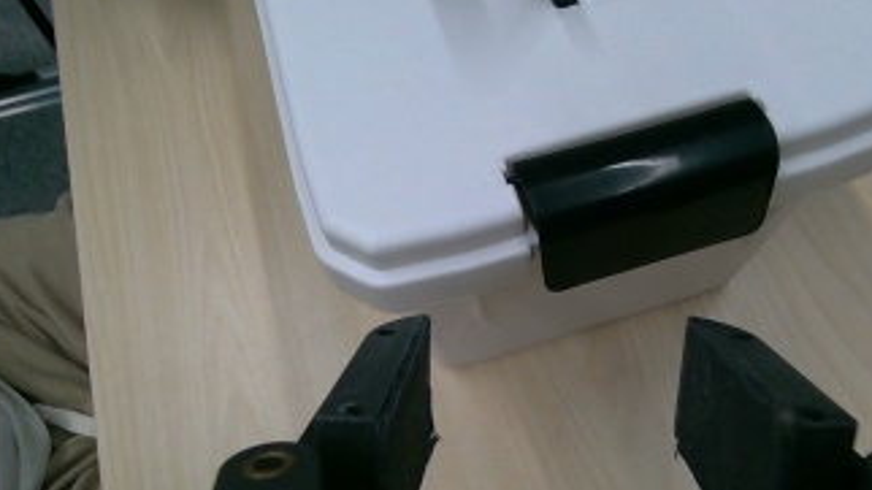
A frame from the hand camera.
(1) Passing an item from the spot of the black latch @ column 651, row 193 to the spot of the white lid, which image direction does it move: left or right?
Solution: left
(2) Suppose a light puff of air blows the black latch slightly toward the camera's left. Do the black latch and the white lid end up further apart or closer together?
Solution: closer together
(3) If you read the image row by row starting at the bottom edge, which of the black latch or the white lid comes up first?
Solution: the black latch
